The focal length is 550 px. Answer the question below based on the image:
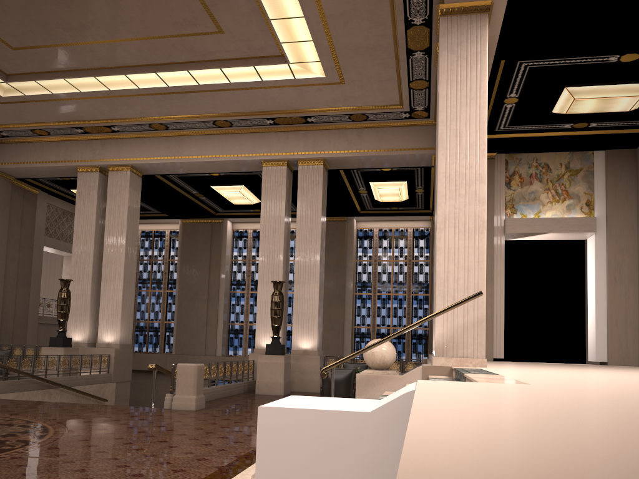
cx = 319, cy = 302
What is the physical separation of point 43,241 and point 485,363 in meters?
17.2

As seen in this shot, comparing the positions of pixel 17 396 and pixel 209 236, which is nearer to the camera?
pixel 17 396

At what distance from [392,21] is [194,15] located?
3777mm

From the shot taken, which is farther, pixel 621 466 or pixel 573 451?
pixel 573 451

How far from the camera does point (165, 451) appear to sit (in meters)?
5.92

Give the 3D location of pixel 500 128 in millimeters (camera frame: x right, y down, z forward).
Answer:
(4303, -4142, 13050)

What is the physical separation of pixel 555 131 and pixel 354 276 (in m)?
10.4

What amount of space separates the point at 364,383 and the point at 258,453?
4.84 m

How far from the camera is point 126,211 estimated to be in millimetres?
16124

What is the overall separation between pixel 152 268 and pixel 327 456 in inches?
867

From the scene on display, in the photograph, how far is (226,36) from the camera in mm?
11218

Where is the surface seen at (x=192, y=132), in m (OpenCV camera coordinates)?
(-3.63, -4.87, 15.73)

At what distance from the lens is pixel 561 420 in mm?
1737

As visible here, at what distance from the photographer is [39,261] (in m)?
19.3

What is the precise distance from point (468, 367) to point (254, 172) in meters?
10.8

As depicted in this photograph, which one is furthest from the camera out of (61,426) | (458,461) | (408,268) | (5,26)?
(408,268)

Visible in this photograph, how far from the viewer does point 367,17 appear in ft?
33.4

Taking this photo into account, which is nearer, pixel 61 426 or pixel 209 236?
pixel 61 426

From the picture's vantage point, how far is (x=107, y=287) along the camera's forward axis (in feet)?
52.6

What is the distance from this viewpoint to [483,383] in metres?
3.66

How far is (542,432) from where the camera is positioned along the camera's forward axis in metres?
1.46

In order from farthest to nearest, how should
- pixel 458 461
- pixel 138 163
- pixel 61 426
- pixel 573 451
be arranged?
pixel 138 163 > pixel 61 426 > pixel 573 451 > pixel 458 461

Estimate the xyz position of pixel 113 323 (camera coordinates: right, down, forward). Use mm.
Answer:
(-5962, 602, 15892)
